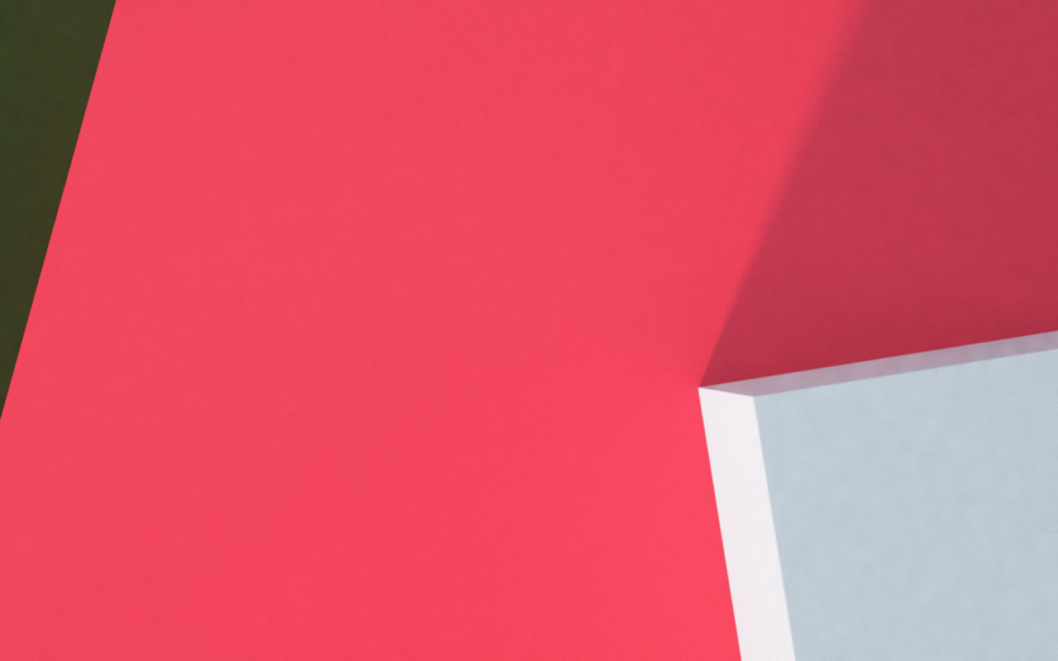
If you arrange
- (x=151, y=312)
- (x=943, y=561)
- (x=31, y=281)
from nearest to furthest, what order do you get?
(x=943, y=561) → (x=151, y=312) → (x=31, y=281)

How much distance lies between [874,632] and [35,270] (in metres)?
0.30

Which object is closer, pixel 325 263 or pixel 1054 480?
pixel 1054 480

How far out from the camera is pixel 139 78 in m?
0.19

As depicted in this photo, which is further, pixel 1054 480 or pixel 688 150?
pixel 688 150

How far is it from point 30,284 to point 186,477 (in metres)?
0.22

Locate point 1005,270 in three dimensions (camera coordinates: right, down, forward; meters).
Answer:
(0.053, -0.007, 0.192)

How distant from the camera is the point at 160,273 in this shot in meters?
0.19

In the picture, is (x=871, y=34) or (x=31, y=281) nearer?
(x=871, y=34)

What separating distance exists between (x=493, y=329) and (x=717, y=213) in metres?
0.03

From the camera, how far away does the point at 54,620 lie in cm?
19.1

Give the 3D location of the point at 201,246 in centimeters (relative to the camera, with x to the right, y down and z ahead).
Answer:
(-3.6, -0.9, 19.2)

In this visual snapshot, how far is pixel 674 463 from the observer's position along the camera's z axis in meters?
0.19

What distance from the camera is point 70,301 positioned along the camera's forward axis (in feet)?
0.63

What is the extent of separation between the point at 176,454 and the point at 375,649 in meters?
0.03

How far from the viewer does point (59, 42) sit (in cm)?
42.1

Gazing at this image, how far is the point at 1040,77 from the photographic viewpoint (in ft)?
0.63

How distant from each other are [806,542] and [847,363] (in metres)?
0.05

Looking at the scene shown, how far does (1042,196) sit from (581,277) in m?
0.05

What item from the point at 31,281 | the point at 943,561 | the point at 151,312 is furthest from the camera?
the point at 31,281

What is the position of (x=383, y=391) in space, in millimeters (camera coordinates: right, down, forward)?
(-16, 7, 192)

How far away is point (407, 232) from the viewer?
0.19 m

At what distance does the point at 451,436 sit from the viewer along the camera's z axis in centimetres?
19.2
